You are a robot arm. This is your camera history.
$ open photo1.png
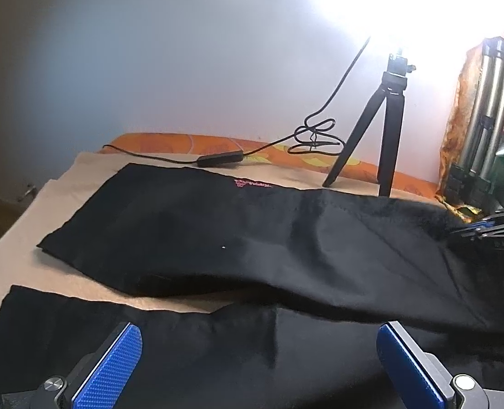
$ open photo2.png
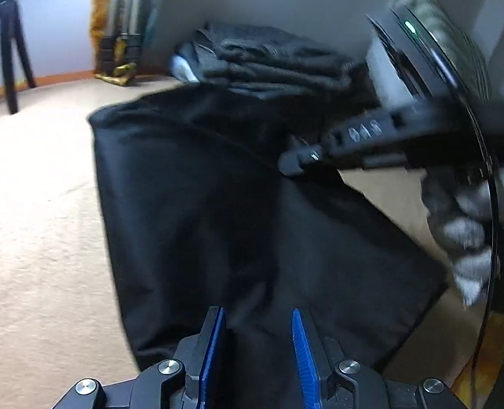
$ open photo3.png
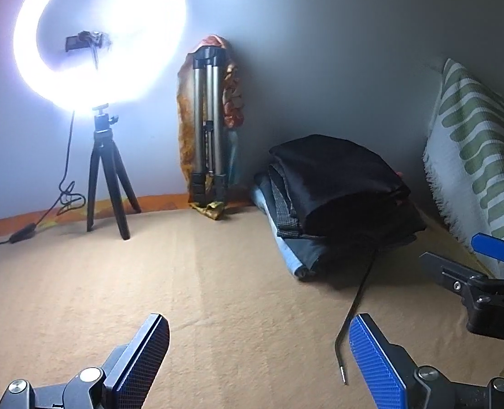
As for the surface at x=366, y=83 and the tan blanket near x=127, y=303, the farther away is the surface at x=366, y=83.
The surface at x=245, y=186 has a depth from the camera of 571 mm.
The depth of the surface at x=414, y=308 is 343 mm.
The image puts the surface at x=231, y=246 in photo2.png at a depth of 162 mm.
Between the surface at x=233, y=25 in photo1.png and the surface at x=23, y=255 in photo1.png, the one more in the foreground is the surface at x=23, y=255 in photo1.png.
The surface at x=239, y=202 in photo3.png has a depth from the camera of 556 mm.
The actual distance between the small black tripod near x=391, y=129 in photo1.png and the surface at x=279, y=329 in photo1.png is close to 266 mm.
